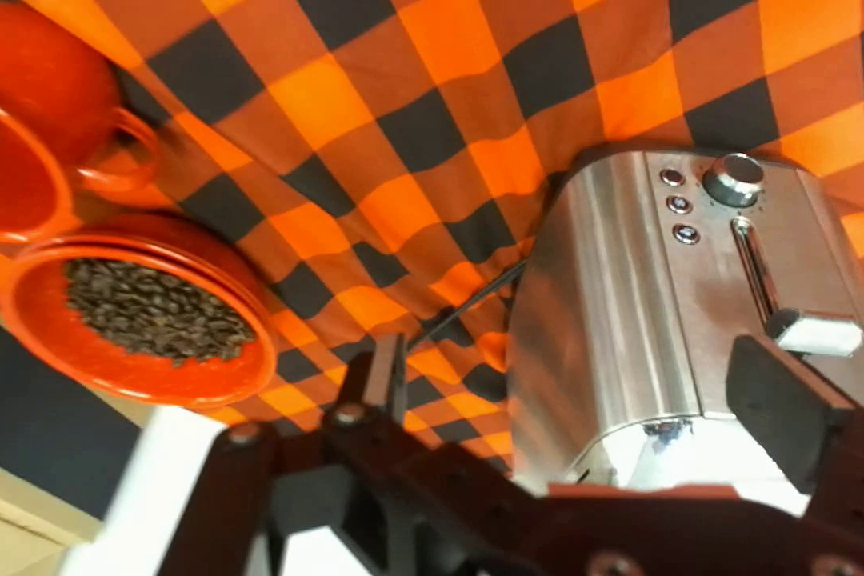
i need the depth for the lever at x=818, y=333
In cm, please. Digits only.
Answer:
21.7
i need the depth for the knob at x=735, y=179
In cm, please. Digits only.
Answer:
26.4
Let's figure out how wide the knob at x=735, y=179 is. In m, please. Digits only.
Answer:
0.025
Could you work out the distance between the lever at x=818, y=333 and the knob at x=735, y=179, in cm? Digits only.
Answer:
8.1
